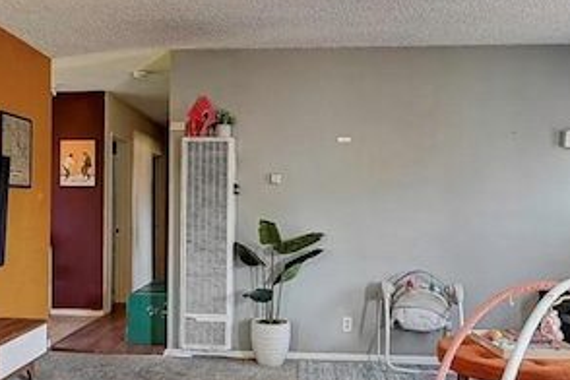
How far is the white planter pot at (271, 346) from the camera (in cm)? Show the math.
Endpoints: (271, 319), (271, 367)
Real span ≈ 35.8 cm
Span in the image = 367 - 319 = 48 px
Focal length ≈ 560 px
Depth = focal length · real span / span in the image = 560 · 35.8 / 48 = 417.7 cm
